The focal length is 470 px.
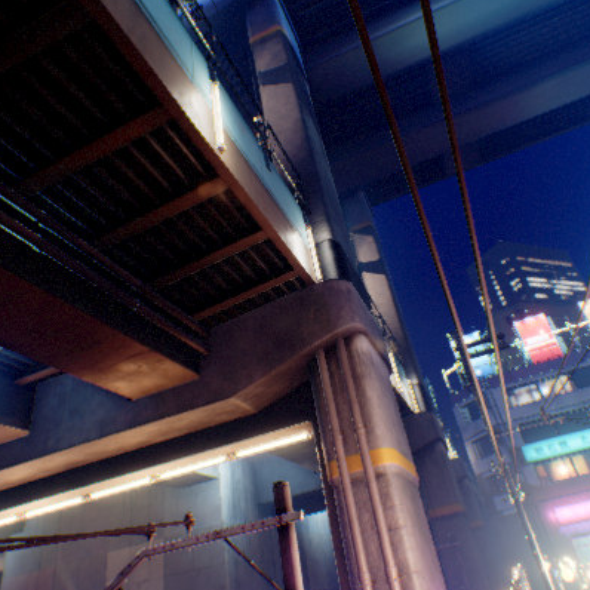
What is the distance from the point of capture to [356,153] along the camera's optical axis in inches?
1126

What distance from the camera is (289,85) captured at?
17057 millimetres

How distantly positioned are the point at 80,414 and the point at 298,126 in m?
11.0

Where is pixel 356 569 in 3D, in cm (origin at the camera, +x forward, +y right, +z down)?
(949, 123, 540)

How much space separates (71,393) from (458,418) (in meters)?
36.6

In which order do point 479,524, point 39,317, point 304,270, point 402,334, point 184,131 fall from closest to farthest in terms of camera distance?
point 184,131
point 39,317
point 304,270
point 402,334
point 479,524

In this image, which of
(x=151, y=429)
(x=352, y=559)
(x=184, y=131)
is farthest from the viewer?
(x=151, y=429)

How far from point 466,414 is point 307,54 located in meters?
33.1

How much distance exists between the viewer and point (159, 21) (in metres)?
7.58

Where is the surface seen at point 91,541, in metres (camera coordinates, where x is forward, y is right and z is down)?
(23.10, -9.54, 11.58)

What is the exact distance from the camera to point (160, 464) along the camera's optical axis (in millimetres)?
13276

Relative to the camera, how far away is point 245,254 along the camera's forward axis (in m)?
11.3

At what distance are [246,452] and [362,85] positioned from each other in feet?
64.3

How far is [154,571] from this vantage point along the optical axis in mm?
21230

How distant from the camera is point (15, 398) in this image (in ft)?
44.4

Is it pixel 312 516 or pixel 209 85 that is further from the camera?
pixel 312 516

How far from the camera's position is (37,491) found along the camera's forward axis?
14.4 m

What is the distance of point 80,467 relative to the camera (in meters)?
14.2

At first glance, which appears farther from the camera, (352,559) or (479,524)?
(479,524)

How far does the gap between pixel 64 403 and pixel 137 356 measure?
4.27 metres

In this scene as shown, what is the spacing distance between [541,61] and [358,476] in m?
26.8

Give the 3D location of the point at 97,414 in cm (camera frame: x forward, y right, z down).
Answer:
(1296, -524, 316)

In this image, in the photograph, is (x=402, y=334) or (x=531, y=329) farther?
(x=531, y=329)
